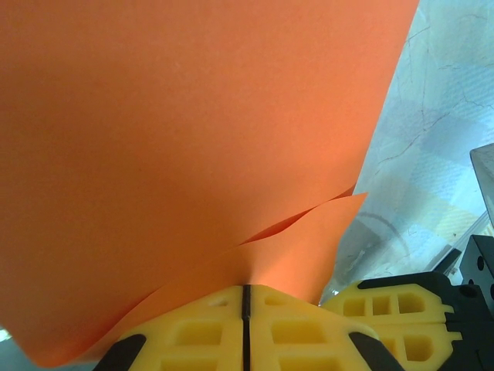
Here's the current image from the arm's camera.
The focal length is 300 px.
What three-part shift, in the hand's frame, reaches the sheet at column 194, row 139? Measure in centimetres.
0.9 left, 5.6 up, 1.6 back
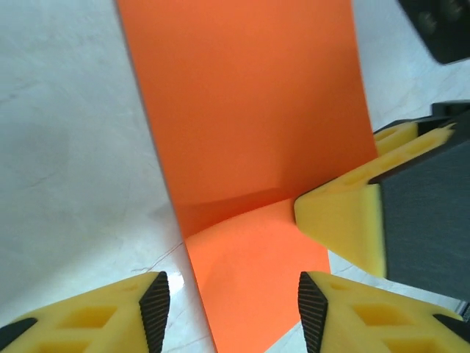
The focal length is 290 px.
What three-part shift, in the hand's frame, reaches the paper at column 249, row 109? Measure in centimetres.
0.8 right, 4.0 up, 7.3 forward
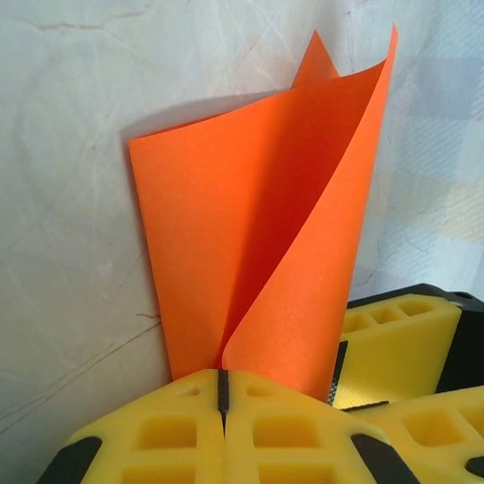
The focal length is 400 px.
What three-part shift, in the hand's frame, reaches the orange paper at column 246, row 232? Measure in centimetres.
0.5 right, 3.6 up, 1.2 forward
